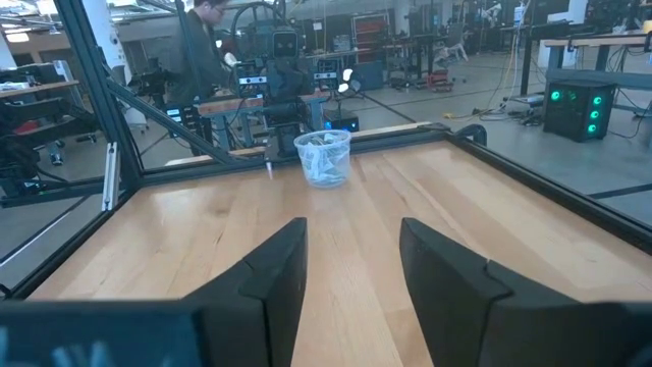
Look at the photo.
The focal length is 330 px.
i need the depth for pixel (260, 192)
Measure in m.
0.631 meters.
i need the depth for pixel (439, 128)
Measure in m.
0.794 meters.
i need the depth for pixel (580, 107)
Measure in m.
2.709 meters.
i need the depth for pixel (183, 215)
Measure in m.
0.577 meters.
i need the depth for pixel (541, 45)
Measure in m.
3.501 meters.
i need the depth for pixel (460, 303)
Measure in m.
0.072 meters.
